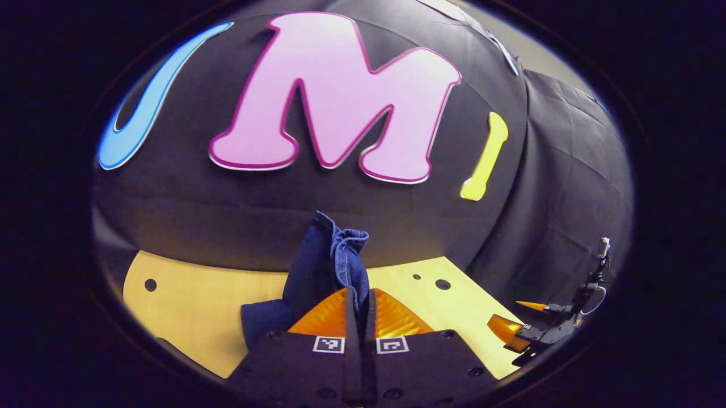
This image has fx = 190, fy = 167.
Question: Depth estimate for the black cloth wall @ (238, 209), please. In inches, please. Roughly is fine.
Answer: 9 inches.

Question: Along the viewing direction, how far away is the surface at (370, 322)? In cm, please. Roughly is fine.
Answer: 8 centimeters.

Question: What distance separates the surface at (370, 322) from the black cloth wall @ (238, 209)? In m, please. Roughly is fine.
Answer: 0.25 meters.

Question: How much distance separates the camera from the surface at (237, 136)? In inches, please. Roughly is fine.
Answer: 7 inches.

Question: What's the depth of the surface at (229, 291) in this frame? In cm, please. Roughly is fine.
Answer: 28 centimeters.

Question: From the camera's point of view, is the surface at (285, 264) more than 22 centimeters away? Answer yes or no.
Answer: Yes.

